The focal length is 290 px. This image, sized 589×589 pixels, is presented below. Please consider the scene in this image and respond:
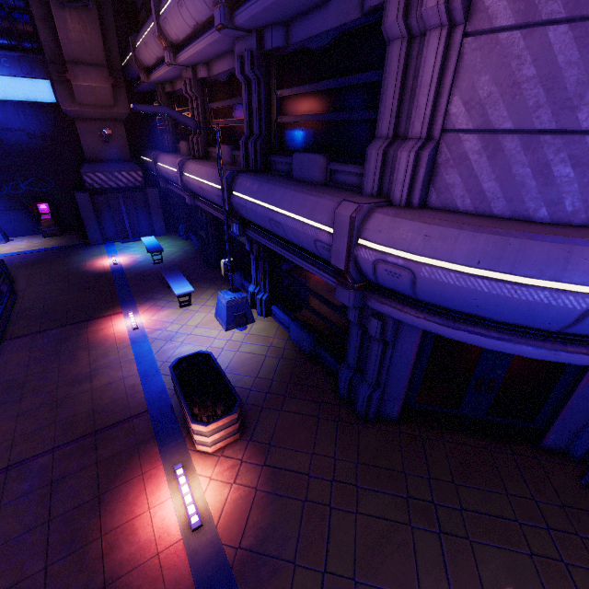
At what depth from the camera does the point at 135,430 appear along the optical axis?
629 centimetres

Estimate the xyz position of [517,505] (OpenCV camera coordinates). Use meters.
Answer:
(3.90, 3.69, 5.14)

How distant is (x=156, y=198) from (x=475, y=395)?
17.9 m

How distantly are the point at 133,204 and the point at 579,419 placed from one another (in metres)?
19.8

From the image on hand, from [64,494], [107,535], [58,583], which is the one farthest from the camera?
[64,494]

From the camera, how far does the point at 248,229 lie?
848 centimetres

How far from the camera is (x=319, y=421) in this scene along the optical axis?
6566 mm

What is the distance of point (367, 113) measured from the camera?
5164 millimetres

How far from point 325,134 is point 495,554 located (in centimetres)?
798

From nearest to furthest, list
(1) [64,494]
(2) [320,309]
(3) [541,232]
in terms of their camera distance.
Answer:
1. (3) [541,232]
2. (1) [64,494]
3. (2) [320,309]

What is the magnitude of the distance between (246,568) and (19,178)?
71.4 feet

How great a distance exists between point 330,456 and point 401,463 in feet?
4.53

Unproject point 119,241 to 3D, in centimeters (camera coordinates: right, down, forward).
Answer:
(-1013, -306, 1702)

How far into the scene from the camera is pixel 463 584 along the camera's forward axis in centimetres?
421

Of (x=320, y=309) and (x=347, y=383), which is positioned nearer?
(x=347, y=383)

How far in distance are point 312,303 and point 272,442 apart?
3.71 m

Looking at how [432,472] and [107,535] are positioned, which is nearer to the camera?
[107,535]

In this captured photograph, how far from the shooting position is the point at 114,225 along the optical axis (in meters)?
16.7

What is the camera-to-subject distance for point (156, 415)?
6605 mm

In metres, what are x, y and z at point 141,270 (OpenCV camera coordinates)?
(-7.08, -1.13, 13.60)

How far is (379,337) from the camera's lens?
5574mm

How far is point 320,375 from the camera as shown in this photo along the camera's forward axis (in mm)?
7828

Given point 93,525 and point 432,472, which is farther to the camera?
point 432,472
